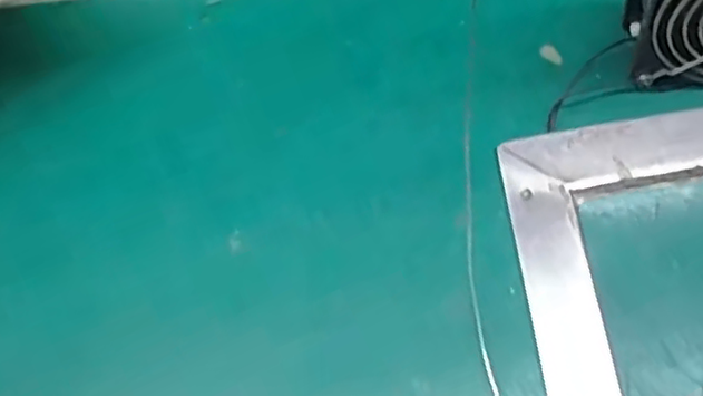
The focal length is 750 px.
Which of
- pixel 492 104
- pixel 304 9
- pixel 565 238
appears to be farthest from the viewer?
pixel 304 9

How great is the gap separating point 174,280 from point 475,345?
0.460 ft

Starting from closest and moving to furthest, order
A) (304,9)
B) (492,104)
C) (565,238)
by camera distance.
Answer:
1. (565,238)
2. (492,104)
3. (304,9)

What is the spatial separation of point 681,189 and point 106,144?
0.922ft

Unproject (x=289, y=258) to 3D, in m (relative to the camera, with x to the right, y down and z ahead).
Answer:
(-0.025, 0.027, 0.358)

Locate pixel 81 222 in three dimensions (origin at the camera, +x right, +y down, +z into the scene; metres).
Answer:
(-0.120, 0.011, 0.389)

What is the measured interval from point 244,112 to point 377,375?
14.9 cm

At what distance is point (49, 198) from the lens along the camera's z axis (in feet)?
1.31

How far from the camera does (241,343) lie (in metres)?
0.35

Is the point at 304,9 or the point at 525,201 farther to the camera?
the point at 304,9

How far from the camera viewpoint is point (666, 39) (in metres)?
0.31

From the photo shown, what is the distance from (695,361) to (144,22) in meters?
0.33

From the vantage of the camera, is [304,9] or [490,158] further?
[304,9]

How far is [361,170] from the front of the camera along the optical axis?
0.37 metres

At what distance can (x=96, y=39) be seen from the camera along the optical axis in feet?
1.41

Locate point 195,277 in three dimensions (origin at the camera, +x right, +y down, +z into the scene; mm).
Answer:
(-66, 36, 365)

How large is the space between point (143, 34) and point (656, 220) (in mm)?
280

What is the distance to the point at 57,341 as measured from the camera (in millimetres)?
366

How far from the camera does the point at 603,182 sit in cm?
33.7

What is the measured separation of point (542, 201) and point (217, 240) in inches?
5.95

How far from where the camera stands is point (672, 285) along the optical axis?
322 mm

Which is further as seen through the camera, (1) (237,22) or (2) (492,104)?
(1) (237,22)

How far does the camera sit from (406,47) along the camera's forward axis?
0.39 m
